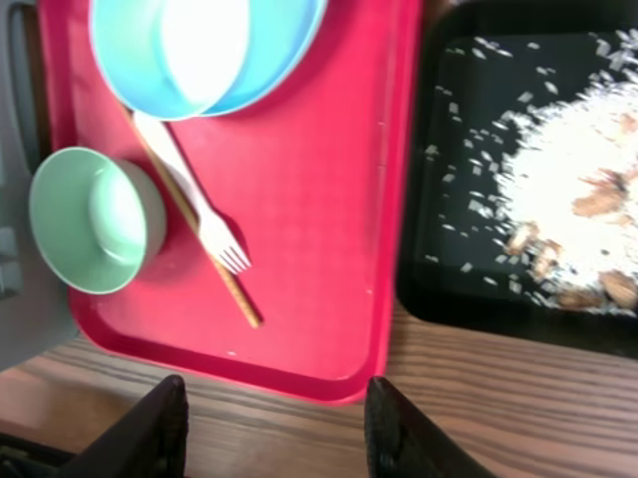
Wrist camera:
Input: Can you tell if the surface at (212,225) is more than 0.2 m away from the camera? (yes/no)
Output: Yes.
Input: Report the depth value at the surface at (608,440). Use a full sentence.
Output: The distance between the lens and the surface at (608,440) is 0.311 m.
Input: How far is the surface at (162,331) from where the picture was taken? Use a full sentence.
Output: From the viewpoint of this photo, the surface at (162,331) is 0.388 m away.
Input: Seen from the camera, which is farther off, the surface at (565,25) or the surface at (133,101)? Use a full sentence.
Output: Measured from the camera, the farther of the surface at (565,25) and the surface at (133,101) is the surface at (133,101).
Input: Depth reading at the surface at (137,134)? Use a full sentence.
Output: Measured from the camera, the surface at (137,134) is 0.342 m away.
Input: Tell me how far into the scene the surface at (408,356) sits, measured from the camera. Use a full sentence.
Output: The depth of the surface at (408,356) is 0.334 m.
